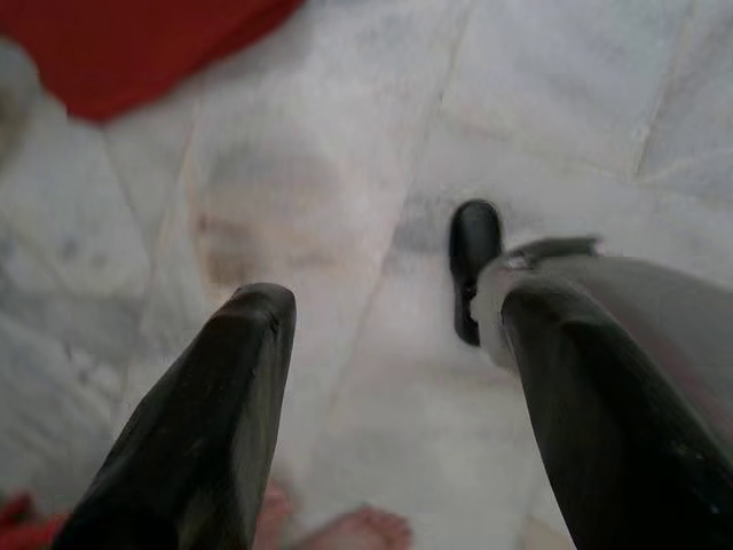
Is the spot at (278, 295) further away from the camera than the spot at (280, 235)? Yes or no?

no

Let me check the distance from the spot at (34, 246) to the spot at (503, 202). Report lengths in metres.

0.686

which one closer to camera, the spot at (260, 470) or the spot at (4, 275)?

spot at (260, 470)

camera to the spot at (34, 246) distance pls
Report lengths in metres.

0.688

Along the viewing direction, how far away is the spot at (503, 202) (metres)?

0.618

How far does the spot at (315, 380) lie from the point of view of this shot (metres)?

0.673

